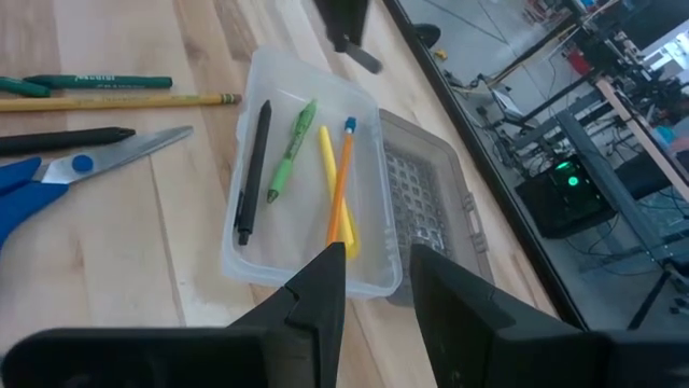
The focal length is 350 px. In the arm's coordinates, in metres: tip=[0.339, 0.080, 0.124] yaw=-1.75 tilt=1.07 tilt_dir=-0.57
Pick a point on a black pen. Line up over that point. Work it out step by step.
Black pen: pixel (248, 211)
Where the gripper would land: (224, 336)
Error right in the image ≈ -0.001 m
Error up in the image ≈ 0.083 m
Image right, in the arm's axes = (cos(yaw), sin(yaw)) = (cos(-1.75), sin(-1.75)) = (-0.178, -0.984)
Image up, in the arm's axes = (-sin(yaw), cos(yaw)) = (0.984, -0.178)
Move = error right × image right + error up × image up = -0.001 × (-0.178, -0.984) + 0.083 × (0.984, -0.178) = (0.082, -0.014) m
New position = tip + move = (0.339, 0.080) + (0.082, -0.014) = (0.421, 0.066) m
Length of the move = √(0.082² + (-0.014)²) = 0.083 m
Lined up already (within 0.02 m)? 0.083 ≥ 0.02, so no
